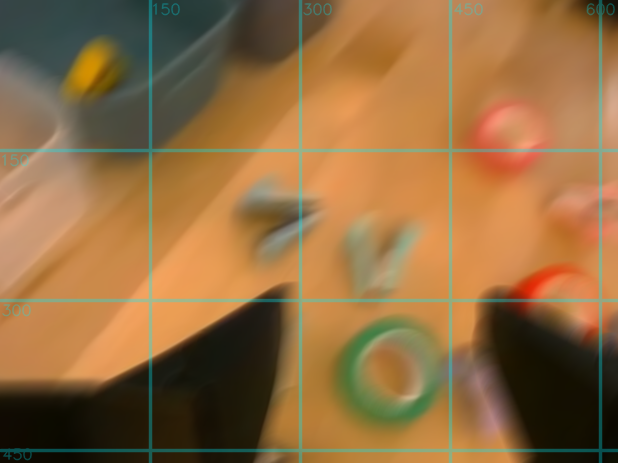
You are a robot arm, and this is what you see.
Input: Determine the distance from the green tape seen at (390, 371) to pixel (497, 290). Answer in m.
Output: 0.109
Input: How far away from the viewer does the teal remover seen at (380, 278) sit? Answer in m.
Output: 0.284
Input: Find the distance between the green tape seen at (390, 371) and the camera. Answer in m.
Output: 0.271
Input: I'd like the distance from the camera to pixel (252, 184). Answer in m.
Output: 0.309
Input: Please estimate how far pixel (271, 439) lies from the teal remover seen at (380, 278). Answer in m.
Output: 0.121
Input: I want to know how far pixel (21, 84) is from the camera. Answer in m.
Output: 0.228
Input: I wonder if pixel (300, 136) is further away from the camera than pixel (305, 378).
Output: yes
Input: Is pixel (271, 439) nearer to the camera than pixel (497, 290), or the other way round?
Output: pixel (271, 439)
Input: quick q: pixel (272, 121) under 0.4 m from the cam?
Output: yes
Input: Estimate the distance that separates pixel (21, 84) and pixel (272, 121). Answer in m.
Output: 0.161
